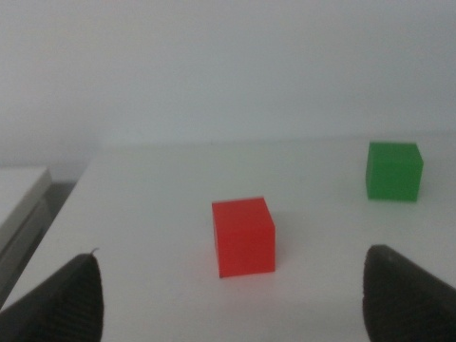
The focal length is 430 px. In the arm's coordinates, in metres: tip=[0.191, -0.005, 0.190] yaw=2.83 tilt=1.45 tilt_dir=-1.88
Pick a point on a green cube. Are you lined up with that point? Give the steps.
Green cube: pixel (394, 171)
Where the gripper would land, going straight down: below the picture
Gap right in the picture ≈ 0.179 m
Gap up in the picture ≈ 0.310 m
Picture right, in the arm's axes = (cos(yaw), sin(yaw)) = (cos(2.83), sin(2.83)) = (-0.952, 0.307)
Picture up, in the arm's axes = (-sin(yaw), cos(yaw)) = (-0.307, -0.952)
Move = gap right × picture right + gap up × picture up = 0.179 × (-0.952, 0.307) + 0.310 × (-0.307, -0.952) = (-0.266, -0.240) m
Goal = tip + move = (0.191, -0.005) + (-0.266, -0.240) = (-0.075, -0.245) m
Length of the move = √((-0.266)² + (-0.240)²) = 0.358 m
Lined up (within 0.02 m)? 0.358 ≥ 0.02, so no
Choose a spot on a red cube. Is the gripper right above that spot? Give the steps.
Red cube: pixel (243, 236)
Where the gripper would land, going straight down: below the picture
Gap right in the picture ≈ 0.012 m
Gap up in the picture ≈ 0.202 m
Picture right, in the arm's axes = (cos(yaw), sin(yaw)) = (cos(2.83), sin(2.83)) = (-0.952, 0.307)
Picture up, in the arm's axes = (-sin(yaw), cos(yaw)) = (-0.307, -0.952)
Move = gap right × picture right + gap up × picture up = 0.012 × (-0.952, 0.307) + 0.202 × (-0.307, -0.952) = (-0.073, -0.189) m
Goal = tip + move = (0.191, -0.005) + (-0.073, -0.189) = (0.118, -0.194) m
Length of the move = √((-0.073)² + (-0.189)²) = 0.203 m
Lined up (within 0.02 m)? 0.203 ≥ 0.02, so no
